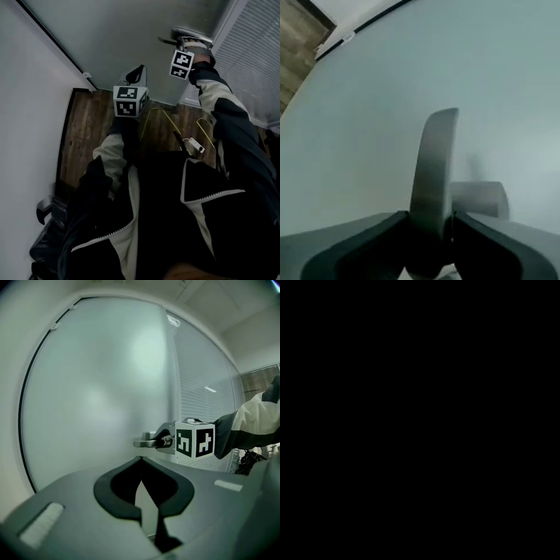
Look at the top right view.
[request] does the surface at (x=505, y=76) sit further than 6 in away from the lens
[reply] yes
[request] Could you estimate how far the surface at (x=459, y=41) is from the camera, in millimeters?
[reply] 313 mm
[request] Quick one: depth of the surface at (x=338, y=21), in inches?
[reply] 36.3 in
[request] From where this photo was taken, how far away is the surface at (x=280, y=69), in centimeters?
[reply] 77.0 cm
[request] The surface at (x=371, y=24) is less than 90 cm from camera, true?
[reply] yes
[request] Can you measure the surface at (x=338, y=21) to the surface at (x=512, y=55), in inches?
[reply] 44.6 in
